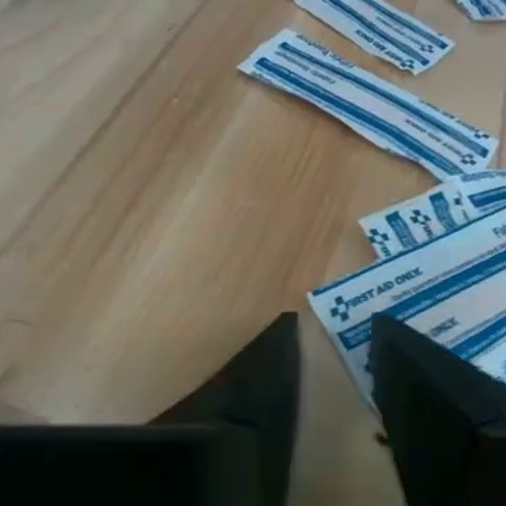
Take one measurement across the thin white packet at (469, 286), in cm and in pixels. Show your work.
True span ≈ 3.2 cm
Edges: (446, 234), (496, 343)
Apparent span = √((496 - 446)² + (343 - 234)²) = 120 px
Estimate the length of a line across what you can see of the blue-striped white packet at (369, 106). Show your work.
True span ≈ 8.9 cm
Edges: (258, 48), (484, 167)
Apparent span = √((484 - 258)² + (167 - 48)²) = 255 px
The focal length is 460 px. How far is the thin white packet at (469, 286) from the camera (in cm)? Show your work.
Distance = focal length × true span / apparent span = 460 × 3.2 / 120 = 12.3 cm
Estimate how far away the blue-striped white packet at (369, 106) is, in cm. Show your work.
Distance = focal length × true span / apparent span = 460 × 8.9 / 255 = 16.1 cm
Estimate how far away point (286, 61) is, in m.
0.162
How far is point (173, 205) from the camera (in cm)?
12.4
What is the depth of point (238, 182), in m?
0.132
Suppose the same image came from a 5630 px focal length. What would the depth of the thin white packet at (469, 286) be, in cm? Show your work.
Distance = focal length × true span / apparent span = 5630 × 3.2 / 120 = 150.1 cm
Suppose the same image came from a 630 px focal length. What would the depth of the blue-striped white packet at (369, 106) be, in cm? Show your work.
Distance = focal length × true span / apparent span = 630 × 8.9 / 255 = 22.0 cm
